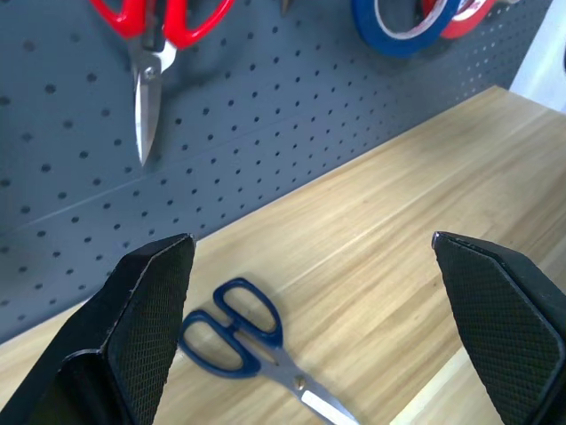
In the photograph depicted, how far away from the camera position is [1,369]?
26.5 centimetres

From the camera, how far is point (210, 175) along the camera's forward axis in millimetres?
324

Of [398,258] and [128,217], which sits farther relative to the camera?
[398,258]

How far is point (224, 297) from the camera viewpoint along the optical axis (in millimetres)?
313

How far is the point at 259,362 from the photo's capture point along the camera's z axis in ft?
0.892

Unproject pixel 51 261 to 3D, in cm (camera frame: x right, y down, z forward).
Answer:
(-18.7, 4.0, 27.6)

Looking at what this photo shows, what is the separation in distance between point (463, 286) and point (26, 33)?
24.4 cm

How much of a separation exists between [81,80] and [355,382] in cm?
28.6

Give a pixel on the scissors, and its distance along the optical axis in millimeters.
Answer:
[237,332], 290 millimeters

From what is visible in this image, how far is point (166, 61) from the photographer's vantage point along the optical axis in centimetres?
21.7

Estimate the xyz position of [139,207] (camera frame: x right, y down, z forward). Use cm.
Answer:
(-12.2, -0.4, 29.7)

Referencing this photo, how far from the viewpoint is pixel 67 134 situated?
228 millimetres

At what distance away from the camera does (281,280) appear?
1.072ft

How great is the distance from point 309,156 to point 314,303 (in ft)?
0.547

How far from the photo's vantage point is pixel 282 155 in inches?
14.45

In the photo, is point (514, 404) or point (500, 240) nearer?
point (514, 404)

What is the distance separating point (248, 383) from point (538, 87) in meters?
0.677
